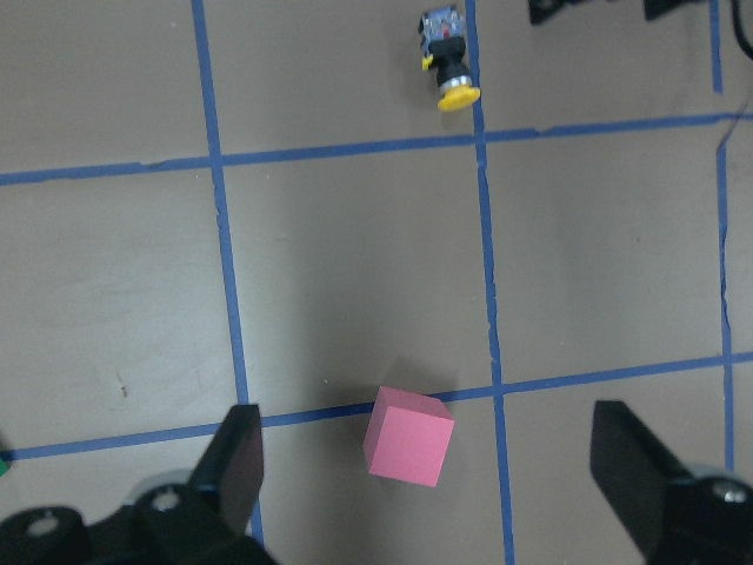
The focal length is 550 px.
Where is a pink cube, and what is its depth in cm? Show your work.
Position in the image: (406, 441)
Edge pixels: (368, 426), (446, 448)
Span in pixels = √((446 - 368)² + (448 - 426)²) = 81 px
Physical span ≈ 7.2 cm
Distance = focal length × physical span / span in pixels = 550 × 7.2 / 81 = 48.9 cm
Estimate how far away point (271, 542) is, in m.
0.509
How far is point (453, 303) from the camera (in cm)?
51.2
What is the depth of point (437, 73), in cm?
49.5
